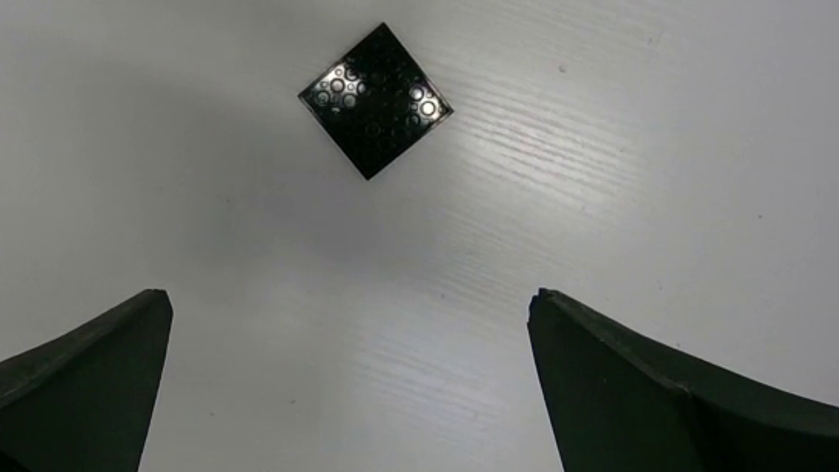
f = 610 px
Looking at the picture, what's the actual width of the black studded lego plate?
A. 3.1 centimetres
B. 2.0 centimetres
C. 4.8 centimetres
D. 7.4 centimetres

C

Estimate the camera's range to the black studded lego plate.
A. 25.9 centimetres
B. 48.3 centimetres
C. 7.5 centimetres
D. 13.9 centimetres

A

